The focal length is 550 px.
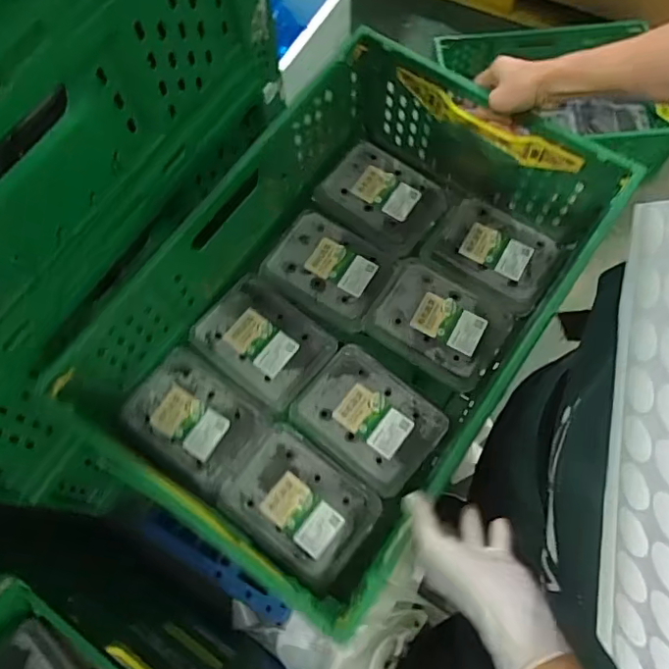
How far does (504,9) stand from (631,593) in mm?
1881

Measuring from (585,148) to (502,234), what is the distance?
0.520 ft

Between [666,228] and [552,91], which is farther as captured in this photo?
[552,91]

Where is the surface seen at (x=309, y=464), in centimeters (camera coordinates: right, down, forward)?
(-3.1, 15.9, 66.6)

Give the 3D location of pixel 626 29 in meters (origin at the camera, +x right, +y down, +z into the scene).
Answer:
(0.754, -0.787, 1.409)

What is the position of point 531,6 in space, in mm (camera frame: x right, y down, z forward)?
(595, -992, 1648)

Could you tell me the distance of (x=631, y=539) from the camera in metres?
0.233

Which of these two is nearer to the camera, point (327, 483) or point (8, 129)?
point (8, 129)

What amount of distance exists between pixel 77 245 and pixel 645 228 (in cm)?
53.2

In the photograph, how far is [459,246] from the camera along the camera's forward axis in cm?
75.5

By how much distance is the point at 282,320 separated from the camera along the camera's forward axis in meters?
0.721

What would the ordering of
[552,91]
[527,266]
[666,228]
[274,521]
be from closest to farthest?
[666,228] < [552,91] < [274,521] < [527,266]

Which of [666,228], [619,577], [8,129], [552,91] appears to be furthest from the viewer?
[552,91]

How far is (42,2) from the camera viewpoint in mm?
410

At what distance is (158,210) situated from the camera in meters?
0.651

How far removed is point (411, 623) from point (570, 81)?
0.941 meters

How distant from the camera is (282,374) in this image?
2.323 feet

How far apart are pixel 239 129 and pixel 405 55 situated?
9.07 inches

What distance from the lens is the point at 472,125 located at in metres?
0.710

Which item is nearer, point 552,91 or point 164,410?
point 552,91

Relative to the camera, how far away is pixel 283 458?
66.8cm

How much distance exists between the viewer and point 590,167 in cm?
65.1

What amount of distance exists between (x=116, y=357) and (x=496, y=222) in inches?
21.06
